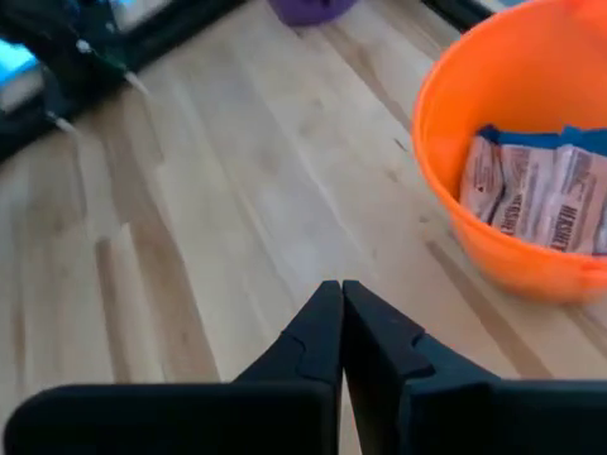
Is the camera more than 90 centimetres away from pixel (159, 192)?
no
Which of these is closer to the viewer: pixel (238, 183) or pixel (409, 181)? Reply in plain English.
The nearer one is pixel (409, 181).
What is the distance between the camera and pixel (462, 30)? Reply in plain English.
Approximately 36.7 centimetres.
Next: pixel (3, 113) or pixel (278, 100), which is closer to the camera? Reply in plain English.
Pixel (278, 100).
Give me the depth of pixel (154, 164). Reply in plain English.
About 43.5 centimetres from the camera.
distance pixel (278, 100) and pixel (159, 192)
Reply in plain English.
Somewhere around 15.1 centimetres.
